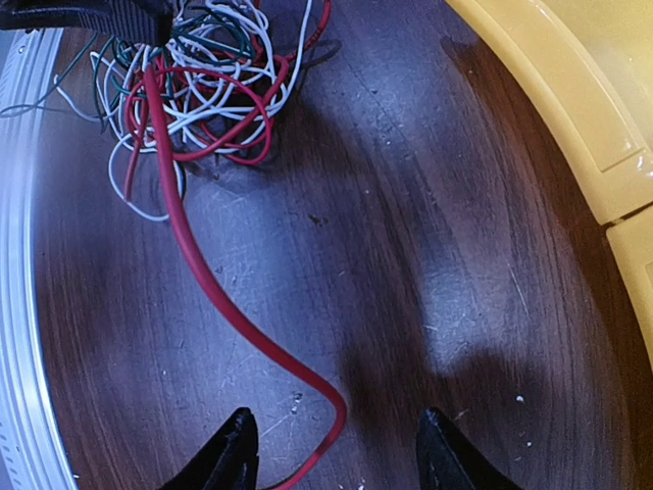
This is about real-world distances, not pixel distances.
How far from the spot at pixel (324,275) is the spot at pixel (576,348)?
About 4.3 inches
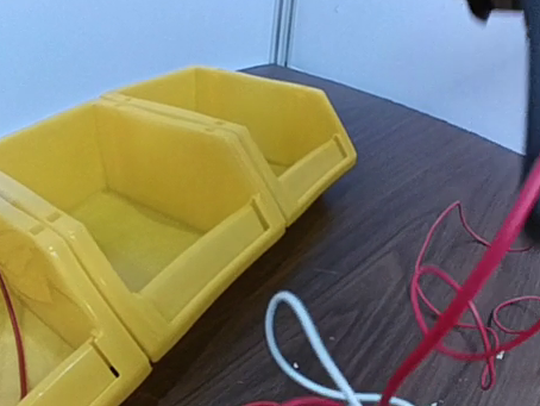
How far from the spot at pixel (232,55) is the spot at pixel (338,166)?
About 17.7 inches
